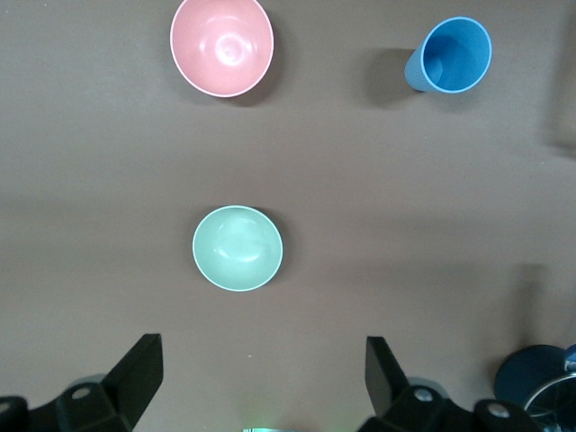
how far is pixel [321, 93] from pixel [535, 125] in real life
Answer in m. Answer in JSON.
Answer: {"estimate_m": 0.330}
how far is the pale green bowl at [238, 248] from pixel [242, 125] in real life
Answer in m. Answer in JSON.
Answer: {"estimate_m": 0.197}
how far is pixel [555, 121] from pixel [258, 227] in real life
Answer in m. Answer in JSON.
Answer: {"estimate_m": 0.484}
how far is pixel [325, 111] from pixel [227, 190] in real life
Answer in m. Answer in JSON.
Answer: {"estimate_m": 0.196}
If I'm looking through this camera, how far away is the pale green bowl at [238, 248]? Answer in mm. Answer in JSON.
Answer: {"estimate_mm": 575}
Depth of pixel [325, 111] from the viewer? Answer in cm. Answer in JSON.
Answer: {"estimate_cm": 52.6}
